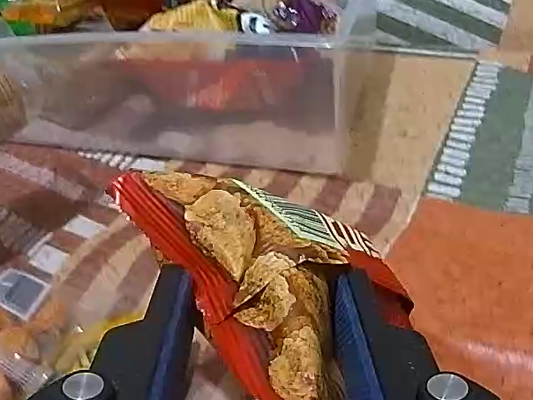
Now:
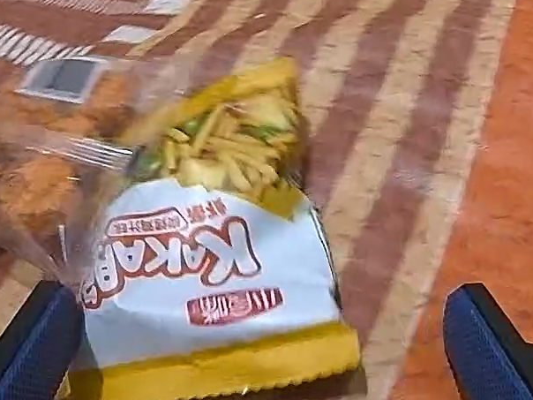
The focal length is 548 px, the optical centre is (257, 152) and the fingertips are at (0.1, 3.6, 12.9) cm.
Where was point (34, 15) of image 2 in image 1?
[11, 188]
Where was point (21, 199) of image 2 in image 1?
out of view
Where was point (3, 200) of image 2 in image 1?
out of view
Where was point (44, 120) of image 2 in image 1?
out of view
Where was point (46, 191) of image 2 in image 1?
out of view
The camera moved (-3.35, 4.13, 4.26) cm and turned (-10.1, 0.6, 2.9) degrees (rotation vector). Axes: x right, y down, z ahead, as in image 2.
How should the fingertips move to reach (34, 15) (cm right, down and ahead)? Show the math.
Same point in image 1: (11, 188)
Lens distortion: too large to triangulate
Estimated depth ≈ 23.7 cm
Right of the camera ≈ -10.5 cm
Down from the camera ≈ -6.5 cm
Offset = (right, down, depth) - fingertips = (-10.5, -6.5, 23.7) - (0.1, 3.6, 12.9) = (-10.6, -10.1, 10.8) cm
Would the fingertips close on that exact spot? no
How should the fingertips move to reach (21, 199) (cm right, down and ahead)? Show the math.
Same point in image 1: out of view, so can't triangulate
Estimated depth ≈ 12.6 cm
Right of the camera ≈ -5.8 cm
Down from the camera ≈ 1.1 cm
Offset = (right, down, depth) - fingertips = (-5.8, 1.1, 12.6) - (0.1, 3.6, 12.9) = (-5.9, -2.5, -0.3) cm
Would the fingertips close on that exact spot? no
